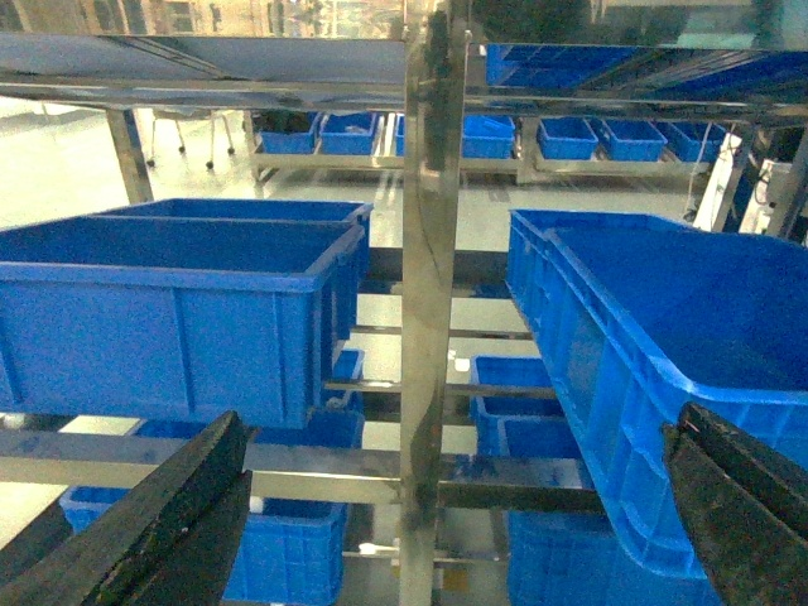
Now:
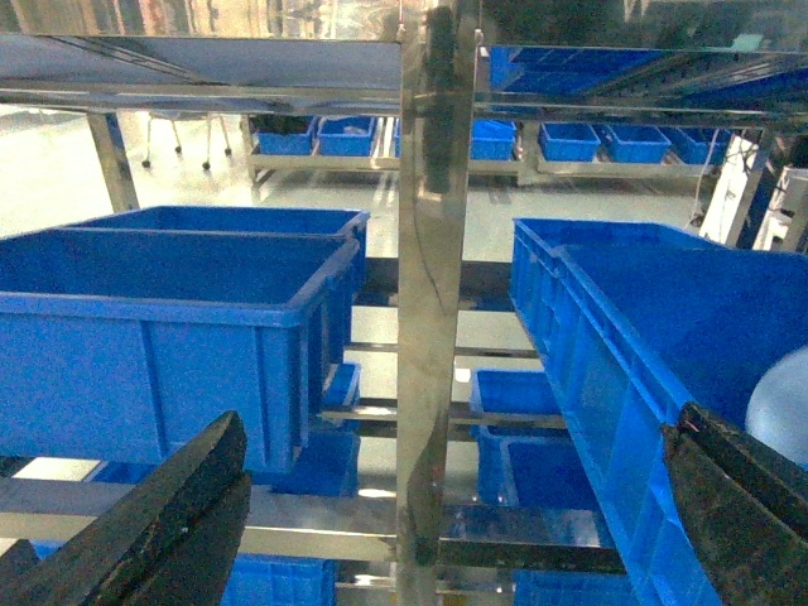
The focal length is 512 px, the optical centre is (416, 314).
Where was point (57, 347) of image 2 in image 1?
[97, 313]
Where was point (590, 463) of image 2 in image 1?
[575, 420]
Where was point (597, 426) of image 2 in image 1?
[581, 386]
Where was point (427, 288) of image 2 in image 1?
[427, 249]
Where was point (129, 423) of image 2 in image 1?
[160, 383]
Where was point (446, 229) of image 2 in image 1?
[442, 202]
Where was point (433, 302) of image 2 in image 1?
[433, 261]
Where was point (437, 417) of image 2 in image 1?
[436, 366]
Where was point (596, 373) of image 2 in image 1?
[580, 338]
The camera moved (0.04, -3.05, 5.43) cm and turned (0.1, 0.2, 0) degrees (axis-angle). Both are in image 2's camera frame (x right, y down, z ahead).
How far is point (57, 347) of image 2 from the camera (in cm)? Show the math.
In image 1: (97, 313)
Lens distortion: small
Without the rotation = (97, 313) rotated by (-0.1, -0.2, 0) degrees = (95, 314)
Shift in x = 95 - 57 = 38 px
Pixels from centre = 95 - 416 = -321 px
Depth = (focal length * move right - pixels from centre * move ahead) / shift = (512 * 0.04 - (-321) * 5.43) / 38 = (20.48 - (-1743.03)) / 38 = 1763.51 / 38 = 46.4 cm
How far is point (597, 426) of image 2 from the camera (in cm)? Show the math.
In image 1: (581, 386)
Lens distortion: small
Without the rotation = (581, 386) rotated by (-0.1, -0.2, 0) degrees = (579, 387)
Shift in y = 387 - 426 = -39 px
Pixels from centre = 387 - 314 = 73 px
Depth = (focal length * move down - pixels from centre * move ahead) / shift = (512 * (-3.05) - 73 * 5.43) / (-39) = (-1561.6 - 396.39) / (-39) = -1957.99 / (-39) = 50.2 cm
